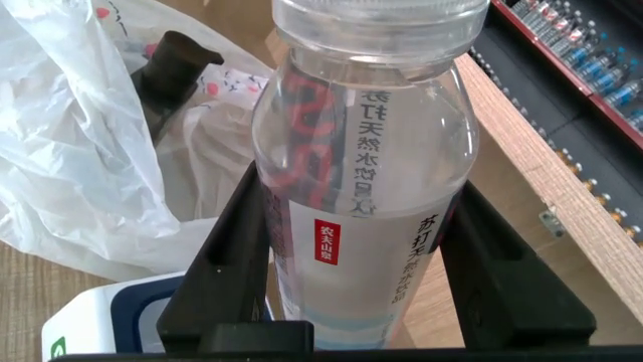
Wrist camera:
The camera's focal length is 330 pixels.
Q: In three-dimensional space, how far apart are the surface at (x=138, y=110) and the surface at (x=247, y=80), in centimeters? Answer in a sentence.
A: The distance separating the surface at (x=138, y=110) and the surface at (x=247, y=80) is roughly 19.2 cm.
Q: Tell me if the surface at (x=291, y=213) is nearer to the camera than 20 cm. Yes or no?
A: yes
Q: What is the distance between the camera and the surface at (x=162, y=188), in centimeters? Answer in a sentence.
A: The estimated depth of the surface at (x=162, y=188) from the camera is 18.7 cm.
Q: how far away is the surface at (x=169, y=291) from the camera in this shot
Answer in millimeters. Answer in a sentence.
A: The surface at (x=169, y=291) appears at a camera distance of 185 mm.
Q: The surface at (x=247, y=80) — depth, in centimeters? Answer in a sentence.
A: The distance from the camera to the surface at (x=247, y=80) is 35.3 cm.
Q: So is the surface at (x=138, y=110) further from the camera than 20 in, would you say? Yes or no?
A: no
